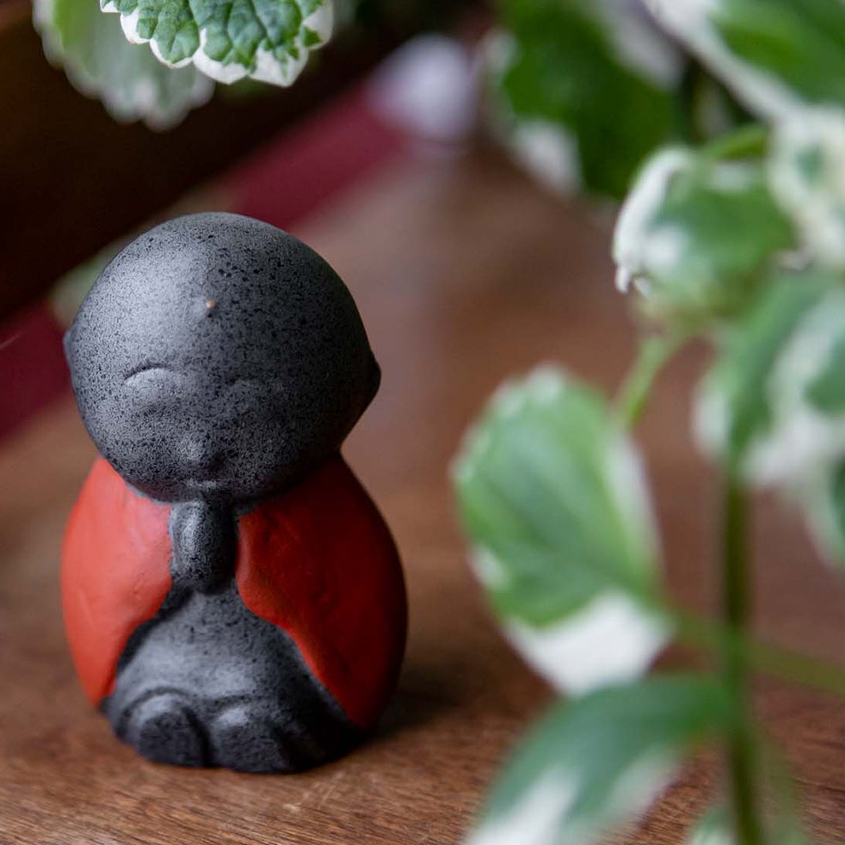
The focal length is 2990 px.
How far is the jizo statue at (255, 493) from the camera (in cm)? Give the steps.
Endpoints: (234, 215), (234, 771)
Real span ~ 7.4 cm
Span in pixels = 771 - 215 = 556 px
Depth = focal length * real span / span in pixels = 2990 * 7.4 / 556 = 39.8 cm
